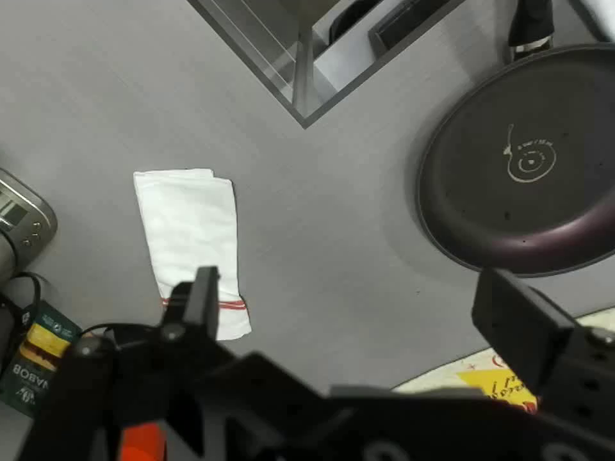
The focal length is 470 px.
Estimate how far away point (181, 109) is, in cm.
65.2
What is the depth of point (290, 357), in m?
0.907
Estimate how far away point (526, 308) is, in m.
0.134
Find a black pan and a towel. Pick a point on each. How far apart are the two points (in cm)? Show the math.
Black pan: at (542, 193), depth: about 65.2 cm
Towel: at (186, 202), depth: about 73.2 cm
Gap in the image plane: about 50.5 cm
Depth gap = 73.2 - 65.2 = 8.0 cm
Straight-line distance = sqrt(gap in the image plane^2 + depth gap^2) = sqrt(50.5^2 + 8.0^2) = 51.1 cm
